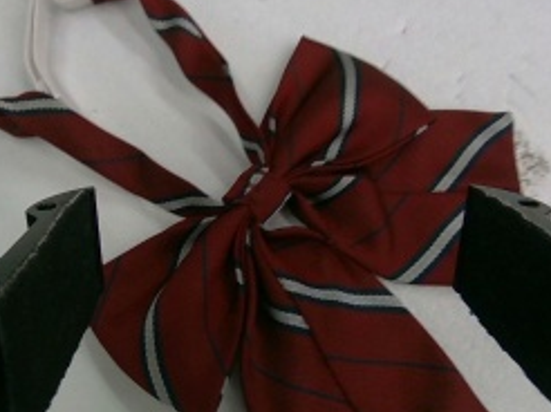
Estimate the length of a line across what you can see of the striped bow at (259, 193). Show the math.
Actual size ~ 12.9 cm
Edge pixels: (178, 408), (316, 44)
Size in pixels = sqrt((316 - 178)**2 + (408 - 44)**2) = 389 px
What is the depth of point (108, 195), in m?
0.16
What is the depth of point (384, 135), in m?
0.16
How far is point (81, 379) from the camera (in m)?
0.14
